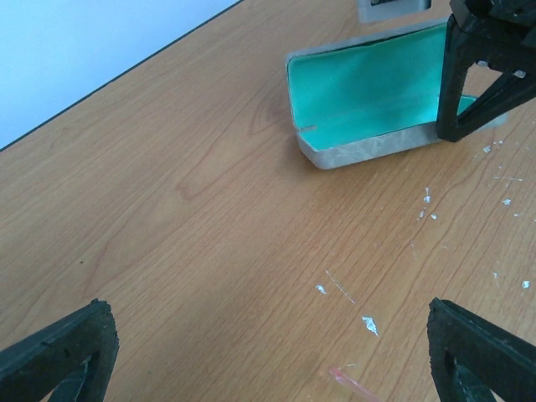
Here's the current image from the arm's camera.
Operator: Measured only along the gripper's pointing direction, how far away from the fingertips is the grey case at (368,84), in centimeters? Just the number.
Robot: 24.4
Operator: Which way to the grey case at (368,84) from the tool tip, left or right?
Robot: right
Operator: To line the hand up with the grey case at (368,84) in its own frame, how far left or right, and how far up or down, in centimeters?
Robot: right by 9.0 / up by 4.5
